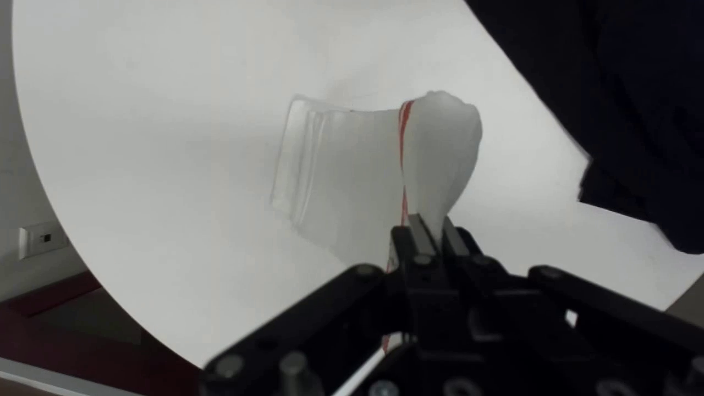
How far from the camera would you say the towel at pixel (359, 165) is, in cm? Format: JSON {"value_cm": 45.3}
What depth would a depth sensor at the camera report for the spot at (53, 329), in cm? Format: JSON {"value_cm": 80.3}
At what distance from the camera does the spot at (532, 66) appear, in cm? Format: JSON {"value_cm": 42.8}
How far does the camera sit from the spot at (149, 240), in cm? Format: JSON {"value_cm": 54.5}
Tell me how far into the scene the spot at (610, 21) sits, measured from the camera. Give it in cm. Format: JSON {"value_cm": 39.2}
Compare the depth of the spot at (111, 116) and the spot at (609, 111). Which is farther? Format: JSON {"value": "spot at (111, 116)"}
